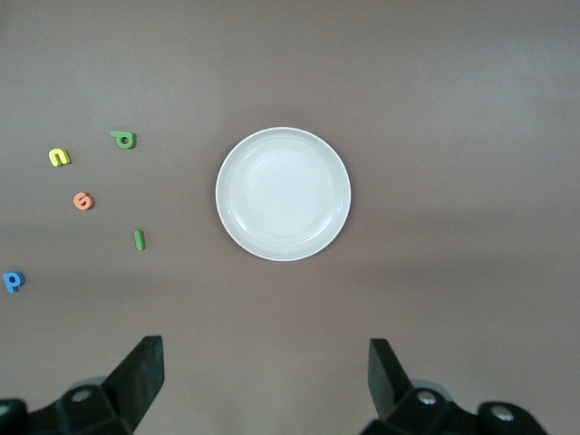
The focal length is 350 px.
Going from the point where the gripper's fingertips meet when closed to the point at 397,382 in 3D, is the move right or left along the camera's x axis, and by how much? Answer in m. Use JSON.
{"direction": "right", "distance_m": 0.045}

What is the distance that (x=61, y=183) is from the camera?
53.7cm

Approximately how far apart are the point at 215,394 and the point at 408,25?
66.4 centimetres

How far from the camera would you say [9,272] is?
1.862 feet

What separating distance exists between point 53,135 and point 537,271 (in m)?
0.785

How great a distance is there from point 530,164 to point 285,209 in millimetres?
378

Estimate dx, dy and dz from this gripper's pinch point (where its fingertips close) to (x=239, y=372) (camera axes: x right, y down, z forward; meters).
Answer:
(-0.080, 0.206, 0.440)

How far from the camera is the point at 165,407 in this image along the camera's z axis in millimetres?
620

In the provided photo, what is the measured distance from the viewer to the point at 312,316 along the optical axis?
0.579 meters

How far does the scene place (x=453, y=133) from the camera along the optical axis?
0.517 meters

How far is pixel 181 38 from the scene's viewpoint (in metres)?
0.492

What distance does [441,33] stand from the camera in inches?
19.26

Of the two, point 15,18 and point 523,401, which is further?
point 523,401

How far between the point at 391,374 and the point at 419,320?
1.663 ft

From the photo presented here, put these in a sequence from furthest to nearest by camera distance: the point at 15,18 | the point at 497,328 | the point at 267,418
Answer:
the point at 267,418 → the point at 497,328 → the point at 15,18

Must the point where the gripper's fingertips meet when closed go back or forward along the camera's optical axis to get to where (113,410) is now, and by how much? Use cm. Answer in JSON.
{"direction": "back", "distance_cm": 5.5}

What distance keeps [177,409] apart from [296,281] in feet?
1.064

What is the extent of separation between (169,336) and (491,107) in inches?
24.55

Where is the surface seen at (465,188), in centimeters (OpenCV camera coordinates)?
(26.5, -4.6, 53.4)

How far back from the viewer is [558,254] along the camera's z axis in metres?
0.554

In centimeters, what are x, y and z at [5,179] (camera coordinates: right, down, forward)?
(-44.1, -6.0, 53.5)

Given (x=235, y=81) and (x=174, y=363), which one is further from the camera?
(x=174, y=363)

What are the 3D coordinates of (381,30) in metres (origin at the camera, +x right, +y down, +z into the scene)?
(0.125, -0.265, 0.489)

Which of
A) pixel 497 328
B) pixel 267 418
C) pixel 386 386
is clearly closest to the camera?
pixel 386 386

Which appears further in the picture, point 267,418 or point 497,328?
point 267,418

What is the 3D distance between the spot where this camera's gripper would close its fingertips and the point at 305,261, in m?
0.397

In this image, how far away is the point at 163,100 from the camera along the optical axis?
0.510m
